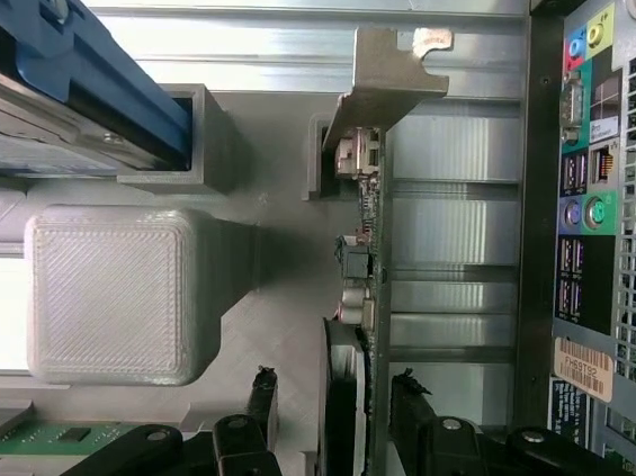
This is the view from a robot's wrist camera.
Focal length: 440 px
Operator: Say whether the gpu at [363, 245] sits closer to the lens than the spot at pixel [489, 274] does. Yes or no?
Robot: Yes
